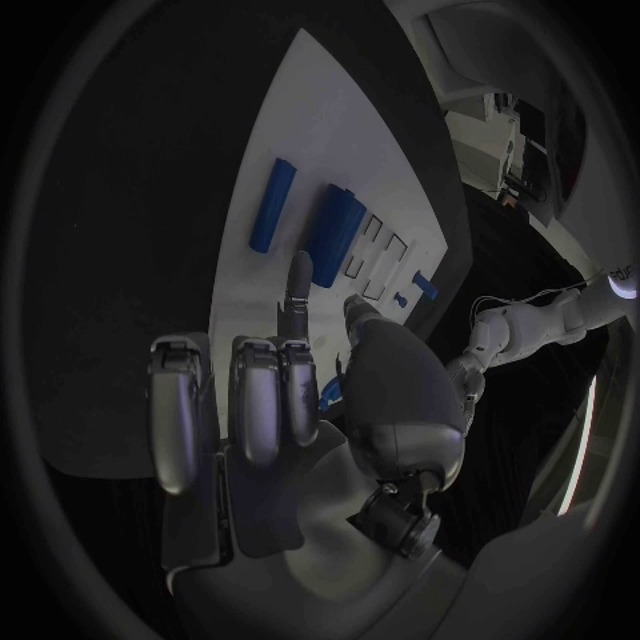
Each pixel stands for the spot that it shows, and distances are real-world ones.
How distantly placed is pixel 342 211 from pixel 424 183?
15.8 cm

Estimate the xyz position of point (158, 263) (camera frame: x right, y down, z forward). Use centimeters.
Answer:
(-11.0, -3.1, 9.4)

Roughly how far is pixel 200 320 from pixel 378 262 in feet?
0.594

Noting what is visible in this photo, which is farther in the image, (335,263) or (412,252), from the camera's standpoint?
(412,252)

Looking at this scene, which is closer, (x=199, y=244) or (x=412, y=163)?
(x=199, y=244)

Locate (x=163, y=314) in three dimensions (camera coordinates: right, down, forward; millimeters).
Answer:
(-122, -3, 113)

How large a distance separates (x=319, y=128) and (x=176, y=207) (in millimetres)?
105

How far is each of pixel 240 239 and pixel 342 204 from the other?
0.074 m

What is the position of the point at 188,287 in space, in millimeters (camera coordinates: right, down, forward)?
(-97, -20, 116)

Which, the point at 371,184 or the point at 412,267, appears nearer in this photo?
the point at 371,184

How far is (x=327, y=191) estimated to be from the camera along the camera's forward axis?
120 millimetres

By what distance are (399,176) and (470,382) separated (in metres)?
0.357

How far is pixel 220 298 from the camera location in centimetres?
13.2

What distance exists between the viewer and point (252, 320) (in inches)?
6.06

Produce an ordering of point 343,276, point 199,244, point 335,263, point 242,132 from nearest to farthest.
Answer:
point 242,132 → point 199,244 → point 335,263 → point 343,276

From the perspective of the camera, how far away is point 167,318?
0.384ft

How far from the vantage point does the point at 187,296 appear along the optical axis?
0.119 metres

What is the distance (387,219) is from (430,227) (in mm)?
115

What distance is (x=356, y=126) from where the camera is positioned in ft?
0.356

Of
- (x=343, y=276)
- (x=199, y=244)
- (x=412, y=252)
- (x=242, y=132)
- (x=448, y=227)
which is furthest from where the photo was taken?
(x=448, y=227)

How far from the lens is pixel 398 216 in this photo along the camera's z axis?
7.30 inches

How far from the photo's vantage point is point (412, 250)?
0.748 feet

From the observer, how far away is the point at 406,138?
0.133 m
